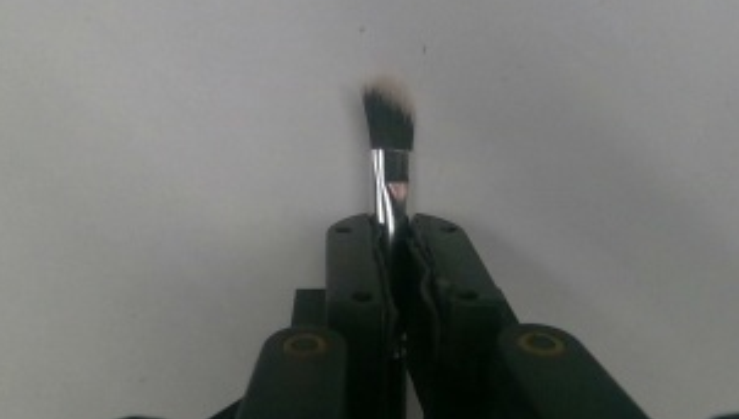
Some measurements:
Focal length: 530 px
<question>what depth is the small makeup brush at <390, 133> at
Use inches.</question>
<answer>~4 inches</answer>
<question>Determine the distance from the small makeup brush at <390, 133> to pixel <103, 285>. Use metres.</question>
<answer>~0.07 metres</answer>
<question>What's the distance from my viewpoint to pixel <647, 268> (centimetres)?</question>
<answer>~11 centimetres</answer>
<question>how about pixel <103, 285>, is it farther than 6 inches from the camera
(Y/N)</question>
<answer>N</answer>
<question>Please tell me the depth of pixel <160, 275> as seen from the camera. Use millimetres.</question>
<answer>~109 millimetres</answer>
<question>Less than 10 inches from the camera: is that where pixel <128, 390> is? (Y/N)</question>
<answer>Y</answer>
